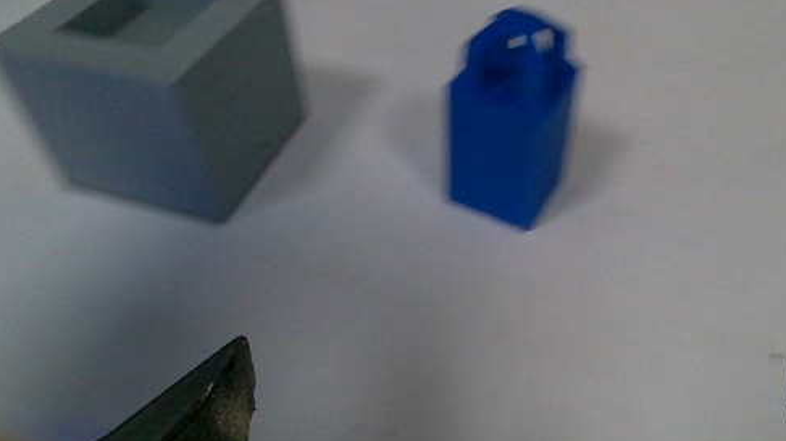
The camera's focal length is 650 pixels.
1. What is the distance between the camera and the blue block at (x=510, y=99)?
Measured from the camera, the blue block at (x=510, y=99) is 26.3 cm away.
2. Before I go further, how long is the blue block at (x=510, y=99)?
The estimate for the length of the blue block at (x=510, y=99) is 9.4 cm.
3. Not the length, the width: how wide is the blue block at (x=510, y=99)?
Edge to edge, the blue block at (x=510, y=99) spans 5.2 cm.
